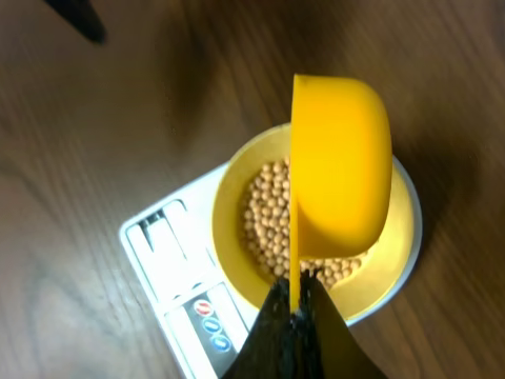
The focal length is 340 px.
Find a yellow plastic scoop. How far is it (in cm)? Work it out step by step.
Location: (342, 146)
Edges: (291, 192), (389, 192)
Size in the image = 389 - 291 = 98 px
True size ~ 2.8 cm
Depth = focal length * true size / size in the image = 340 * 2.8 / 98 = 9.7 cm
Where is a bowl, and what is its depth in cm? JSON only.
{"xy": [358, 294], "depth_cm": 20.6}
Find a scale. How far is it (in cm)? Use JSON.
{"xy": [206, 316], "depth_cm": 25.7}
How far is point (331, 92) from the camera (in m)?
0.101
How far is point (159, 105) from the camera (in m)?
0.294
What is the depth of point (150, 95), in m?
0.296
